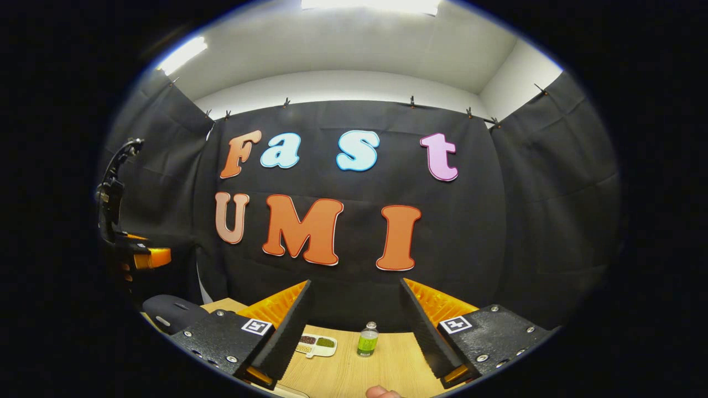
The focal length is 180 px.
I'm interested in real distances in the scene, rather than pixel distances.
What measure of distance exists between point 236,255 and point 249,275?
0.126 m

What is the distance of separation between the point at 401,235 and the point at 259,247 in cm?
63.3

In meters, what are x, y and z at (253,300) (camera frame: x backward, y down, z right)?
(-0.650, 0.561, -0.514)

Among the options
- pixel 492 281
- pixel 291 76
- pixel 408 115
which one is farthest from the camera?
pixel 291 76

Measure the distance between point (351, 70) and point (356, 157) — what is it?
71.56 inches

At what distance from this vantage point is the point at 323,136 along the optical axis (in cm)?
81.9

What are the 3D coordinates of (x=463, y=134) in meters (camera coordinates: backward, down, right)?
(-0.812, -0.454, 0.628)

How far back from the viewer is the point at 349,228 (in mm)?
716

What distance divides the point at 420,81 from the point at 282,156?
206.5 cm

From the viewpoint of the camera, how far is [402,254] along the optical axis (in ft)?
2.212

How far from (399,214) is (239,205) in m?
0.739

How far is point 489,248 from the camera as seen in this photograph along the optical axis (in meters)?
0.628

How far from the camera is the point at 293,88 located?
1400mm

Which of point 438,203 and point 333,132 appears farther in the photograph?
point 333,132

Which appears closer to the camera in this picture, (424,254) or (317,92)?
(424,254)

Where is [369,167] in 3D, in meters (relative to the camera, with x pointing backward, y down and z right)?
(-0.781, -0.183, 0.062)

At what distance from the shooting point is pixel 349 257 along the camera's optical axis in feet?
2.260

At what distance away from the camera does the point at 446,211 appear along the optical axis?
2.298ft

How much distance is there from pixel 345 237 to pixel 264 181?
0.483 meters

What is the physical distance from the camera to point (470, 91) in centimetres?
158.8

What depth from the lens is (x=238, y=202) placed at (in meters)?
0.721

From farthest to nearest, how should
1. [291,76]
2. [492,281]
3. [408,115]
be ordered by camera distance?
[291,76] → [408,115] → [492,281]
